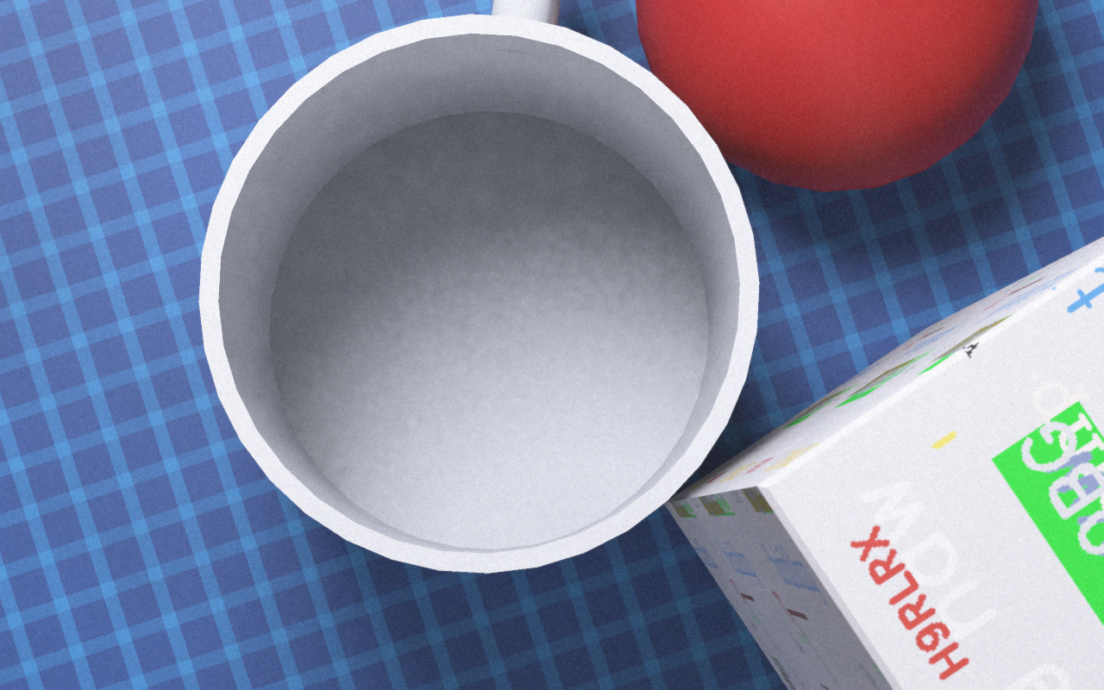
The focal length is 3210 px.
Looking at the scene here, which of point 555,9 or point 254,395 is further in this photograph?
point 555,9

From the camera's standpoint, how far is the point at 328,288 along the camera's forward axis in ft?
1.94

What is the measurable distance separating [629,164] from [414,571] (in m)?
0.09

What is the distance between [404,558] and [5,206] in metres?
0.14

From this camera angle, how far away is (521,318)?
0.59m

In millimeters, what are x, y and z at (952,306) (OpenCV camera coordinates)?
(74, -7, 595)

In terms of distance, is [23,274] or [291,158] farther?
[23,274]

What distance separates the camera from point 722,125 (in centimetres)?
55.1

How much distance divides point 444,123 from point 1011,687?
0.909 feet

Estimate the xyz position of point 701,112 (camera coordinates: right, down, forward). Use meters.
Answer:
(0.026, -0.040, 0.553)

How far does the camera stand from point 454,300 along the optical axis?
0.59 metres

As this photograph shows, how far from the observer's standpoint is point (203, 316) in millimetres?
497

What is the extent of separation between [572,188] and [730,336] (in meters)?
0.08

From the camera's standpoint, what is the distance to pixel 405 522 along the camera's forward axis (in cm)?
58.9

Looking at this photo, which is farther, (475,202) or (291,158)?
(475,202)

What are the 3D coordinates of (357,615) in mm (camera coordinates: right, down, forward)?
(-36, 50, 592)

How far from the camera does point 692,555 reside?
592mm

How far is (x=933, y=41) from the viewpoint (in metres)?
0.54

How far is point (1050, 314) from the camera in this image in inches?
13.29

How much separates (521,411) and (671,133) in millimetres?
93

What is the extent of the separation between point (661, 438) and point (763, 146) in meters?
0.07
